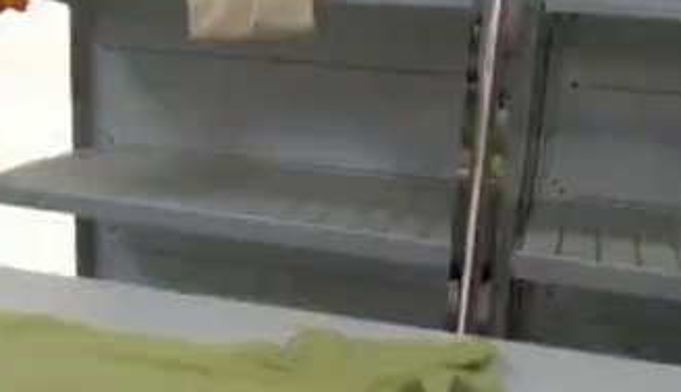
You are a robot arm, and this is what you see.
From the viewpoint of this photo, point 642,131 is 1.2 m away.
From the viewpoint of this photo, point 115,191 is 1.2 m away.
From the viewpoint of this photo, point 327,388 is 0.4 m away.
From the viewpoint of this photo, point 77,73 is 1.6 m away.
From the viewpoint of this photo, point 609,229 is 1.1 m away.
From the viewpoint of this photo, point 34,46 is 1.8 m away.
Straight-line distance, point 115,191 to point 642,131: 0.9 m.
